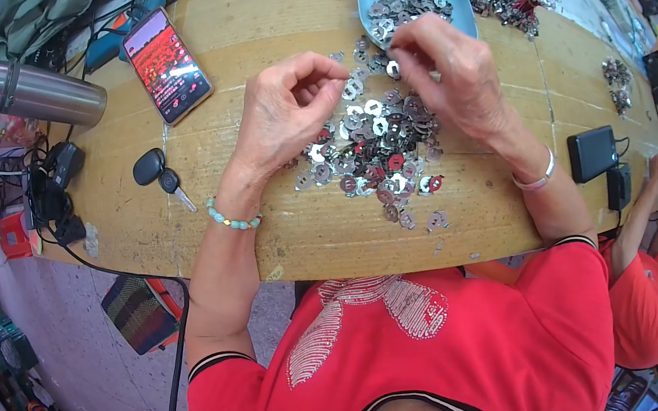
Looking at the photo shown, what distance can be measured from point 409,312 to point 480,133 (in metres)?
0.18

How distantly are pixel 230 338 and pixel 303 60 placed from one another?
30.3 cm

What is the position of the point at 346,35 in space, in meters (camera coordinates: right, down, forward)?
(0.021, -0.194, 0.251)

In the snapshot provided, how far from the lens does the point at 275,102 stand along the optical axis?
18.3cm

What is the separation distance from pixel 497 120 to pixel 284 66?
175mm

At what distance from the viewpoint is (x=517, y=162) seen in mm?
192

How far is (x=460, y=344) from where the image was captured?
17.5 centimetres

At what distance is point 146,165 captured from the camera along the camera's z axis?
268mm

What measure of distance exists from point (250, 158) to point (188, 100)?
0.471ft

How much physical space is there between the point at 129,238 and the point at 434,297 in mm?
394

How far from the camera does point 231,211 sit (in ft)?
0.69

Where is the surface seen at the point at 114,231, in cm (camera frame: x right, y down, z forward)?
(-31.7, 3.9, 28.8)

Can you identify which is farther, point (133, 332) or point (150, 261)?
point (133, 332)

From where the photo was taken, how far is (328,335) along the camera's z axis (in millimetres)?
242

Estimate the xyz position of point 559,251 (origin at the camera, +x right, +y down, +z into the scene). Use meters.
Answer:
(0.259, 0.051, 0.202)

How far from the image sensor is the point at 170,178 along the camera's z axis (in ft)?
0.88

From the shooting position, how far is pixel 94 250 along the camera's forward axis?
0.956ft

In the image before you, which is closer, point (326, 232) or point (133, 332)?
point (326, 232)

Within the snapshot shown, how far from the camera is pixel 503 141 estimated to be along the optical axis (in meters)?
0.18

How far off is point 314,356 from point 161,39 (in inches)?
15.43
